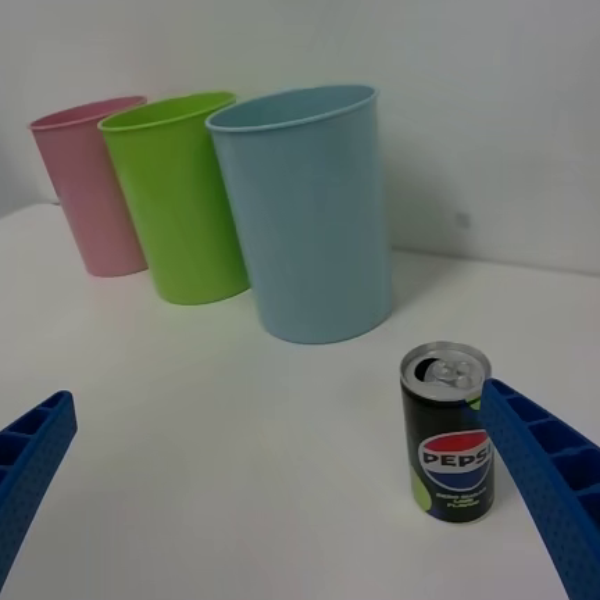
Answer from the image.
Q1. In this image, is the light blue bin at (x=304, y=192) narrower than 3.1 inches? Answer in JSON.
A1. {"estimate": false}

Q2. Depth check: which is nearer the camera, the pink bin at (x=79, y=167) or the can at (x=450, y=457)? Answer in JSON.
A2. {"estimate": "can"}

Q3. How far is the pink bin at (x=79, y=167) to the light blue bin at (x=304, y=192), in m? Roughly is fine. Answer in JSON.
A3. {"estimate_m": 0.36}

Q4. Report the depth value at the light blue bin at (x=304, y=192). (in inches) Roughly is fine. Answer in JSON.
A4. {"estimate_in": 18}

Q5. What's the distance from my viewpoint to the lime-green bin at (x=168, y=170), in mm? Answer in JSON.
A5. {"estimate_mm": 581}

